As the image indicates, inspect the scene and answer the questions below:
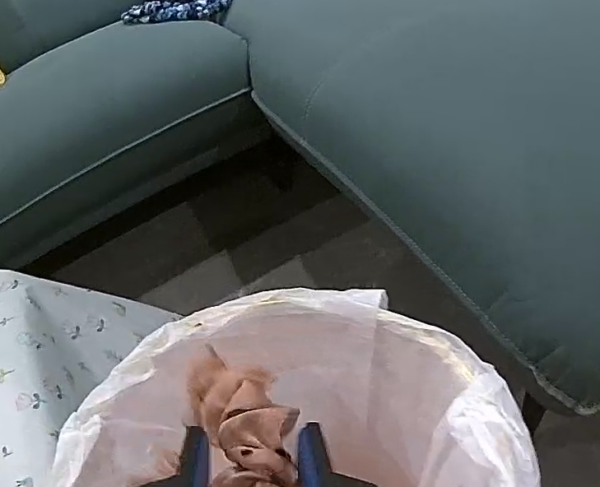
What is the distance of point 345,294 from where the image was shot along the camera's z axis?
0.309 metres

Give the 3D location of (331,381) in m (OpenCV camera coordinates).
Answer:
(0.023, 0.096, 0.351)

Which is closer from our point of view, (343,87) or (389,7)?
(343,87)

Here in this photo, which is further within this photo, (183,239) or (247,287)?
(183,239)

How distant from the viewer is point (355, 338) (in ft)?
1.023

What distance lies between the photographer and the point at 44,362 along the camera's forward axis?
0.359 m

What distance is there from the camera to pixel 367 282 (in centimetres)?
92.7

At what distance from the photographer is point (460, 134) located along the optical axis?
532 millimetres

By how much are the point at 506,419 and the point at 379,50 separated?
57.0 centimetres

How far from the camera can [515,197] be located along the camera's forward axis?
0.466 meters

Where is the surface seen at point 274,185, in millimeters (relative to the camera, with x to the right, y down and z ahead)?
(-57, -134, 1171)

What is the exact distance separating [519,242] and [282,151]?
80.2 centimetres

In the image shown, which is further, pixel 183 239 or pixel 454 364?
pixel 183 239

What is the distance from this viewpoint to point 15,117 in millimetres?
825

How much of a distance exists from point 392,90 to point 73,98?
554mm

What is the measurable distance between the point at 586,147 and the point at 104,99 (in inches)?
28.69

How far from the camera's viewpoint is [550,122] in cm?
52.0

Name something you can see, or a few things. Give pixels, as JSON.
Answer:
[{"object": "tan polka-dot scrunchie", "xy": [250, 473]}]
